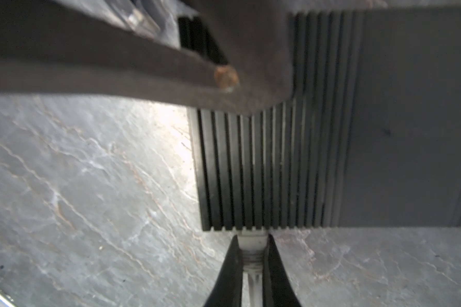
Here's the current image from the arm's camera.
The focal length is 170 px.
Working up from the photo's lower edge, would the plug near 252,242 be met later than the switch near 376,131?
No.
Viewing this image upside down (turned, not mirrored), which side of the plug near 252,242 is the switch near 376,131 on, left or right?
Left.
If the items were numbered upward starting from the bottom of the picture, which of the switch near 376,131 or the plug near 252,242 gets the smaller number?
The plug.
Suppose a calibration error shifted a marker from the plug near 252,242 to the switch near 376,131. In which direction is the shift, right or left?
Right.
